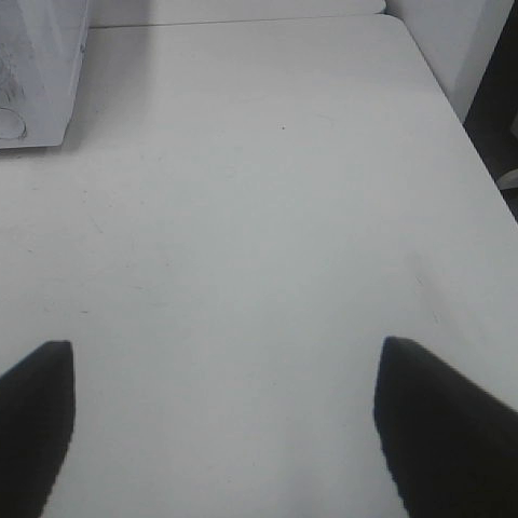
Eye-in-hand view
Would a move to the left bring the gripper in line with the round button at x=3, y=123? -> yes
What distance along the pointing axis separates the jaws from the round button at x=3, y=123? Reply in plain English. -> The along-axis distance from the fingertips to the round button at x=3, y=123 works out to 39.9 cm.
